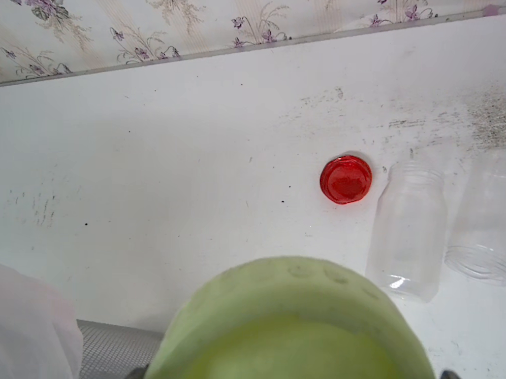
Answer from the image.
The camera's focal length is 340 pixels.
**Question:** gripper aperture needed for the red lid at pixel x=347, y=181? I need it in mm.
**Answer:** 66 mm

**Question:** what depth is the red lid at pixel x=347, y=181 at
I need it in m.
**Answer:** 0.438 m

